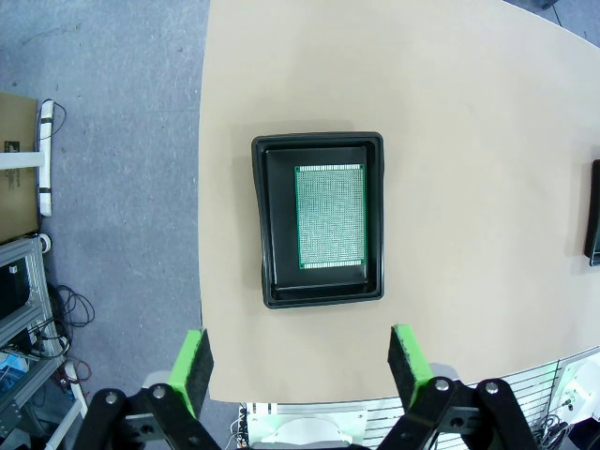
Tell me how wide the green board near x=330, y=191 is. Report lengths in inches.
3.1

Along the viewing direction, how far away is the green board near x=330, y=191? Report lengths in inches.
15.0

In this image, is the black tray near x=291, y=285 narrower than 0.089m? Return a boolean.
False

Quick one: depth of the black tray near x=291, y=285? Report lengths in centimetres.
40.0

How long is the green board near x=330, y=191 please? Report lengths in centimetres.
12.0

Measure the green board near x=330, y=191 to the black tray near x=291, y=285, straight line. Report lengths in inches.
4.7

